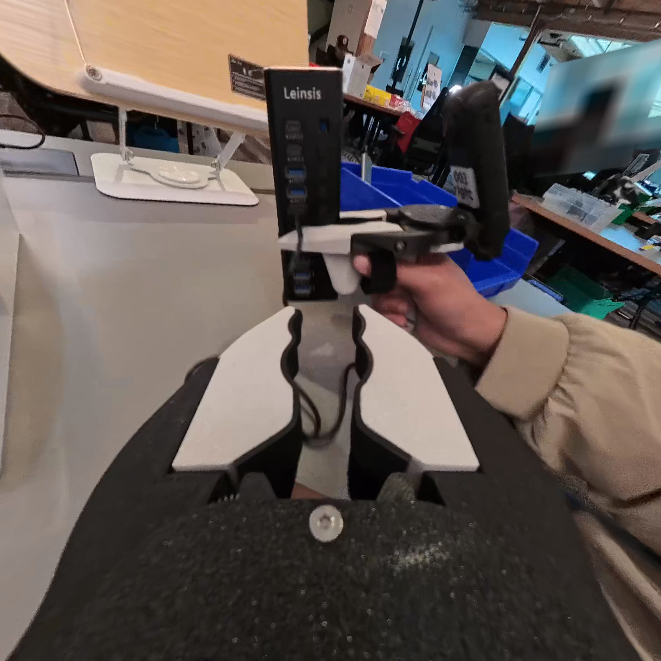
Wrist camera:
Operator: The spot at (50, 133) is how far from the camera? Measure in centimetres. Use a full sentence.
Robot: In camera coordinates, the spot at (50, 133) has a depth of 152.2 centimetres.
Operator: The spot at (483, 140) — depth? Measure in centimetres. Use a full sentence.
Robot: Relative to the camera, the spot at (483, 140) sits at a depth of 19.0 centimetres.
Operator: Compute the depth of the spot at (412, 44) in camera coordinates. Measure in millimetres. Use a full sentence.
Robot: From the lens, the spot at (412, 44) is about 4730 millimetres away.
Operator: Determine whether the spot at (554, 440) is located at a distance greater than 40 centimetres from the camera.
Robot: no
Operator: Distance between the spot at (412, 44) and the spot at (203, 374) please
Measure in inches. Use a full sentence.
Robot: Going straight from the spot at (412, 44) to the spot at (203, 374) covers 271.3 inches.
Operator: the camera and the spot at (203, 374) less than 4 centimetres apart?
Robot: no
